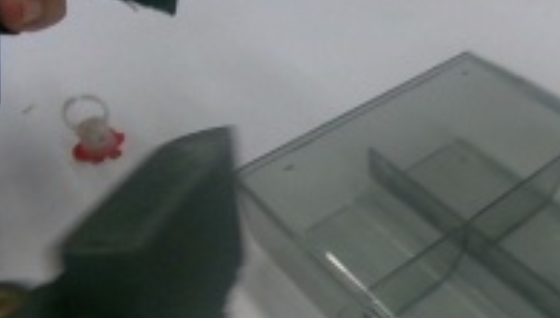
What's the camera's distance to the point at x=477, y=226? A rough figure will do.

It's roughly 24 cm from the lens.

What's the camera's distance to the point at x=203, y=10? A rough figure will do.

It's roughly 45 cm from the lens.

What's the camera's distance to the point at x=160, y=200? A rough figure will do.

It's roughly 8 cm from the lens.

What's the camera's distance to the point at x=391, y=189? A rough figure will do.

It's roughly 27 cm from the lens.

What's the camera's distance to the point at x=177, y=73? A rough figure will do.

It's roughly 39 cm from the lens.

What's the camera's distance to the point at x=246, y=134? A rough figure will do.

It's roughly 34 cm from the lens.

